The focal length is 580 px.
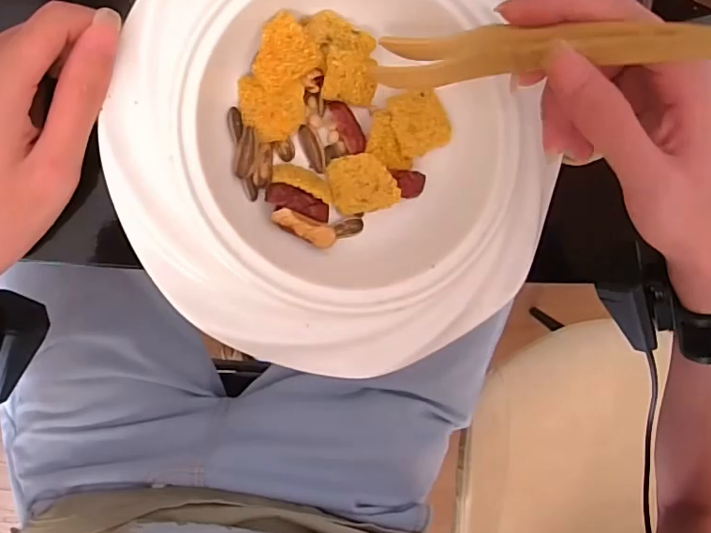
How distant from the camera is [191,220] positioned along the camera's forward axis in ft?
0.74

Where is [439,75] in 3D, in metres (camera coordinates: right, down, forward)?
(0.039, -0.083, 0.245)

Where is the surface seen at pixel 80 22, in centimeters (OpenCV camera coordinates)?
(-10.2, -9.3, 18.7)

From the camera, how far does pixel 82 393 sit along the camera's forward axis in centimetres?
43.3

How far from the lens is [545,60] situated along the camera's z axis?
0.20 metres

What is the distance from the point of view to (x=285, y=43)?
0.809 feet

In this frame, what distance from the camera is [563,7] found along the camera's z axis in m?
0.20

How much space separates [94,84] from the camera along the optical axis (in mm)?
195

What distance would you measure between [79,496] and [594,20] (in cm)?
47.0

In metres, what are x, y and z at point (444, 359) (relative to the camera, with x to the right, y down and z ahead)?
(0.076, 0.077, 0.479)

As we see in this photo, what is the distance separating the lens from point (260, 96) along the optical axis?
0.825ft

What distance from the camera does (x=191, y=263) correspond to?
0.23 metres

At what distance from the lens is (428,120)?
0.28 m
